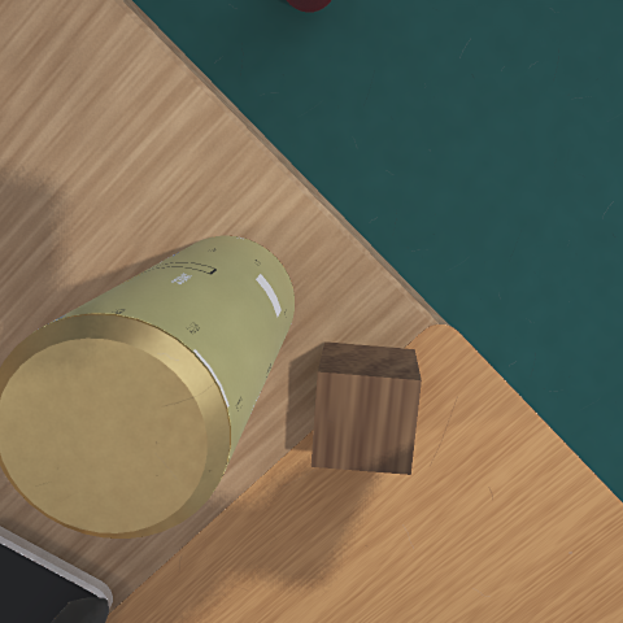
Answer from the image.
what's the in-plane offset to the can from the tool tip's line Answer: The end effector points straight at the can after shifting 5.6 centimeters to the left and 2.2 centimeters up.
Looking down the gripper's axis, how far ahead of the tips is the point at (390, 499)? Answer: To be level with the point at (390, 499), the gripper must still advance 16.8 centimeters.
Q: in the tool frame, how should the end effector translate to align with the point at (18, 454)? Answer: Aiming the tool tip at the point at (18, 454) without moving forward requires 8.4 centimeters to the left and 0.7 centimeters up.
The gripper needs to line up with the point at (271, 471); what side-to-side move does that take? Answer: The left-right offset of the point at (271, 471) with respect to the end effector is 4.9 centimeters to the left.
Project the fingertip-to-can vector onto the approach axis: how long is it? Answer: Along where the gripper points, the separation between its tips and the can is 3.8 centimeters.
